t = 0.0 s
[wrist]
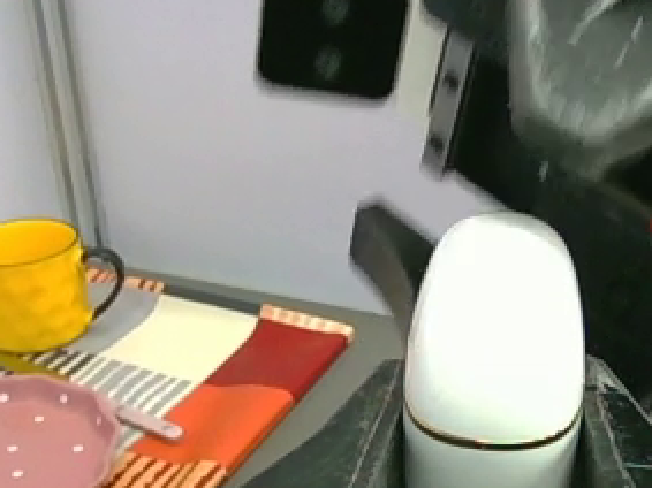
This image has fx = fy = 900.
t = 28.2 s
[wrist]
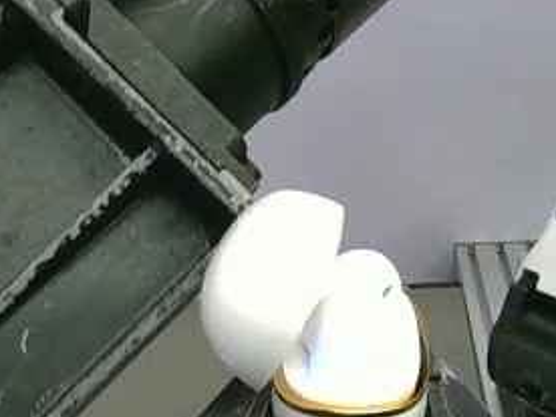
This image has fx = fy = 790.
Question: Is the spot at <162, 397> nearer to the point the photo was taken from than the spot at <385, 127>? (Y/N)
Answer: Y

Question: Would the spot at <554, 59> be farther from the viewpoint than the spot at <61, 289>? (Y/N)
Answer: Y

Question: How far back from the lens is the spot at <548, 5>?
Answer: 684 millimeters

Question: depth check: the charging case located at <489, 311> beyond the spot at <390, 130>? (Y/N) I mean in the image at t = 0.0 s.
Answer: N

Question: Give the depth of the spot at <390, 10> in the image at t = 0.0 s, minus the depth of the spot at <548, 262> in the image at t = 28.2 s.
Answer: -190 millimeters

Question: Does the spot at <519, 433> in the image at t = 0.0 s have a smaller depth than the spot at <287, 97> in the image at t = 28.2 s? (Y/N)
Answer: Y

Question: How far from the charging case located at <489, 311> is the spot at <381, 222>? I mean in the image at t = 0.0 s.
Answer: 154 millimeters

